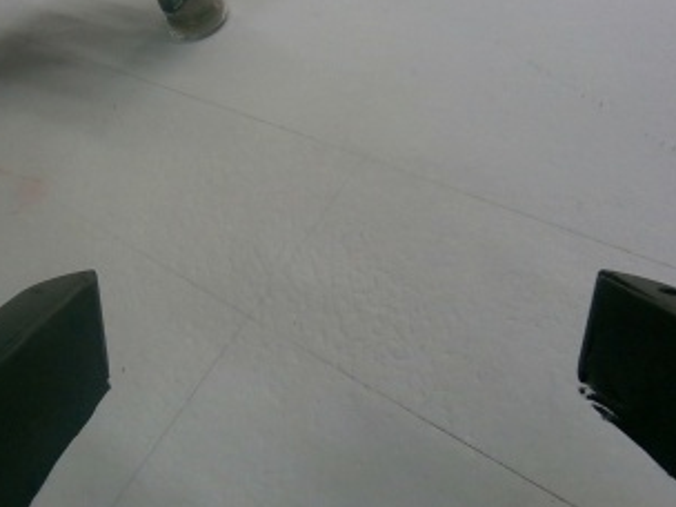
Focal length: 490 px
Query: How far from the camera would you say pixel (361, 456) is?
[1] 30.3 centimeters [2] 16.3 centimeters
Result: [2] 16.3 centimeters
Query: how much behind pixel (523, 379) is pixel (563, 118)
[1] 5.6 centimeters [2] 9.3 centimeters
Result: [1] 5.6 centimeters
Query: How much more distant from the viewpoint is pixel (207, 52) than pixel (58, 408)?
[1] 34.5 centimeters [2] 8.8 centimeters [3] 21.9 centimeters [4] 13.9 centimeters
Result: [3] 21.9 centimeters
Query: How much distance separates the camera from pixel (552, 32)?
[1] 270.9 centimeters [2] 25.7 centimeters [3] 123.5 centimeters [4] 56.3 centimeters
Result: [2] 25.7 centimeters
